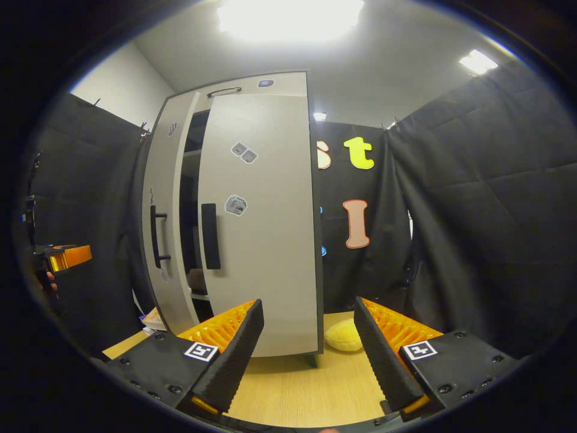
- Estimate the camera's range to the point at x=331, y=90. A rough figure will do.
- It's roughly 53 in from the lens.
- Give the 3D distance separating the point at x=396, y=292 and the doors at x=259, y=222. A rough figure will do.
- About 44 in.
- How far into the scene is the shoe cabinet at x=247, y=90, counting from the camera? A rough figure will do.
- Its depth is about 21 in.
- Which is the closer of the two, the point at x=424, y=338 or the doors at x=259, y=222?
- The point at x=424, y=338, I think.
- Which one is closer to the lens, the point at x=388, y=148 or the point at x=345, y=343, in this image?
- The point at x=345, y=343, it seems.
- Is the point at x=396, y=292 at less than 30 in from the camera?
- No
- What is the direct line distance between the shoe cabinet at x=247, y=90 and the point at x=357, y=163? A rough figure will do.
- Estimated: 36 in.
